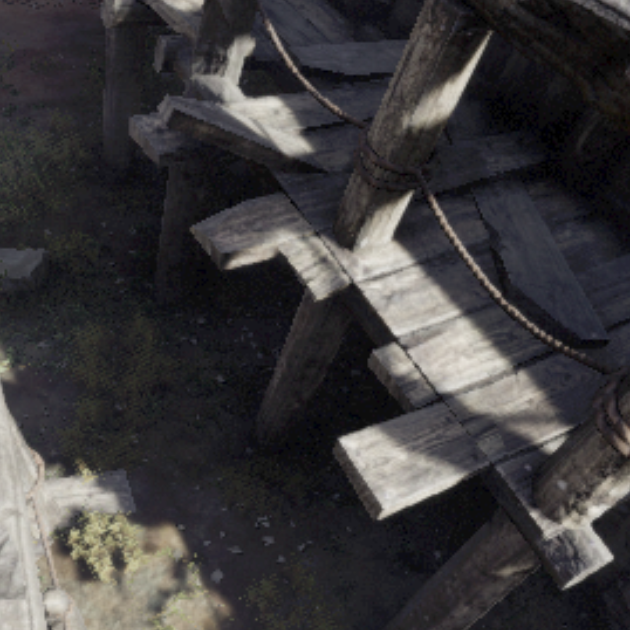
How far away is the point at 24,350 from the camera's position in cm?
779

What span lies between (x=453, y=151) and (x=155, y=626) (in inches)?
180

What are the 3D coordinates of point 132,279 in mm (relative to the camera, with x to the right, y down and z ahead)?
(-2205, -361, 8942)

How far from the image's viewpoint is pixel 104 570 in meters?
5.87

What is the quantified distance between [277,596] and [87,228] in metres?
5.56

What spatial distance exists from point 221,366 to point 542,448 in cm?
405

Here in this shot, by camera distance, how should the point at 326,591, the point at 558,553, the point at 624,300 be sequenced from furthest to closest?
the point at 326,591, the point at 624,300, the point at 558,553

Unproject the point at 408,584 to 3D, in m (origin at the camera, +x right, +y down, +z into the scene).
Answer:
(0.82, 2.42, 6.46)

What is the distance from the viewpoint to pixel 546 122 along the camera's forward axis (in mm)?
6769

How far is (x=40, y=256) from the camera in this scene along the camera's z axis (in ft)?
28.2

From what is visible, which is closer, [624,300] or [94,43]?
[624,300]

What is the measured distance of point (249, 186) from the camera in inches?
419

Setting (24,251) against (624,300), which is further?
(24,251)

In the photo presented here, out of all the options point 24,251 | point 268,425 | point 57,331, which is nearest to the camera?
point 268,425

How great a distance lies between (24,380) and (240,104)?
3.45 meters

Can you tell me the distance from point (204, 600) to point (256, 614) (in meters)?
0.46

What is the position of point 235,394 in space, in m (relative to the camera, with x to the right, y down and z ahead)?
(-0.84, 0.86, 7.62)

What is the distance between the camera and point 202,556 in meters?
6.25

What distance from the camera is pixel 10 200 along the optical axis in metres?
9.57

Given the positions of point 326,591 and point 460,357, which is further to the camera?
point 326,591

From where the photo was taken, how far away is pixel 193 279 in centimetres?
841

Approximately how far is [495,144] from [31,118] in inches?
283

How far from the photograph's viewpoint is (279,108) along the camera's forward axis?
6471 millimetres
